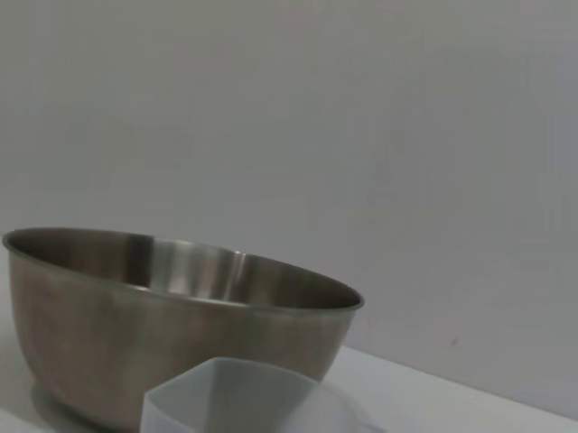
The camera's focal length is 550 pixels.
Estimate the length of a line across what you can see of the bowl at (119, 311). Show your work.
Actual span ≈ 18.1 cm
Edge pixels: (15, 316), (333, 358)
Apparent span = sqrt((333 - 15)^2 + (358 - 316)^2) = 321 px
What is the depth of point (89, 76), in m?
0.711
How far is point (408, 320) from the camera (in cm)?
55.4
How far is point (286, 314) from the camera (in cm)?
28.5
